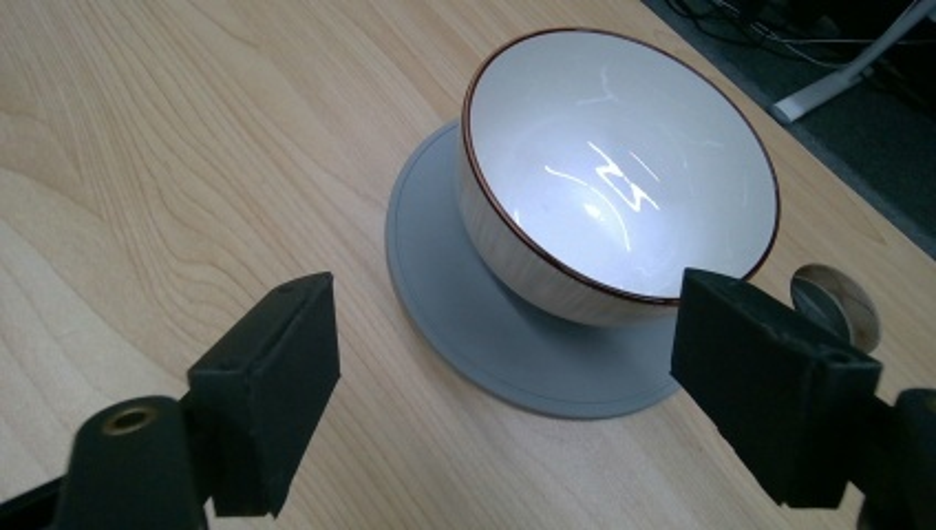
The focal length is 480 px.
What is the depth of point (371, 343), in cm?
18.5
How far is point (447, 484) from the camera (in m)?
0.168
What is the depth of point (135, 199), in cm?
19.1
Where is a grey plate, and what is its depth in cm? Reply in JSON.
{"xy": [572, 369], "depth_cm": 19.2}
